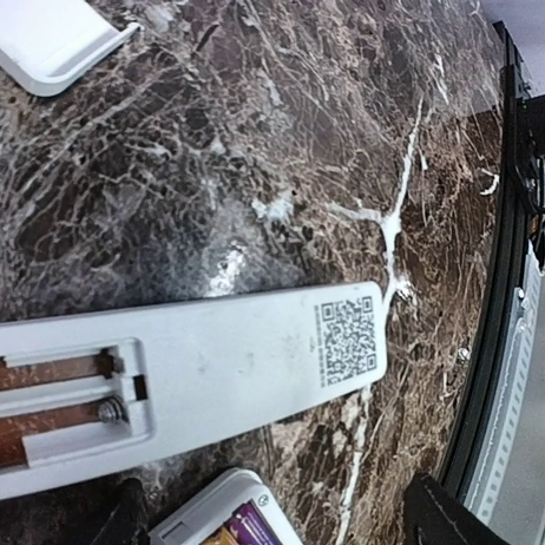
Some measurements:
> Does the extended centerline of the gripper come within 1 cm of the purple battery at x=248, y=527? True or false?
False.
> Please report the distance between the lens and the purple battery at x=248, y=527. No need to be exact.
Approx. 11 cm.
